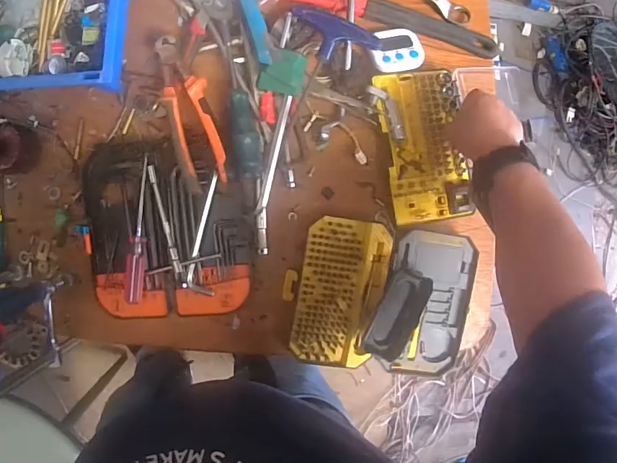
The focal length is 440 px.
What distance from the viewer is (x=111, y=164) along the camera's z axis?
50.1 centimetres

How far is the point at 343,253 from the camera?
0.53m

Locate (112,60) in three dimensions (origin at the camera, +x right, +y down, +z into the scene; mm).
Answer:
(-211, -183, 419)

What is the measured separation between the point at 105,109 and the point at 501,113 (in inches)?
18.63

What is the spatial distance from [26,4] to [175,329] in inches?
17.93

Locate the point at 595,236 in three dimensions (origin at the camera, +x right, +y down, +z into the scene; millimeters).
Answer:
(984, 32, 1292)

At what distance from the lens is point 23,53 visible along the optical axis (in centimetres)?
42.1

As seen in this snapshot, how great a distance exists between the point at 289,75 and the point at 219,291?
0.26 metres

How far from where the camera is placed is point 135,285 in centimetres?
49.1

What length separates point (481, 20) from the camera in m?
0.54

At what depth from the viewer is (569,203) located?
126.7 cm

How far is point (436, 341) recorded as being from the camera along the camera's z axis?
54.4cm

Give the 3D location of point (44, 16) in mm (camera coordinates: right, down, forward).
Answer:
(-325, -261, 426)

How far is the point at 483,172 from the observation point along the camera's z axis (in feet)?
1.30

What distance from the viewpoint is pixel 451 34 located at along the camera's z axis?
0.53 meters
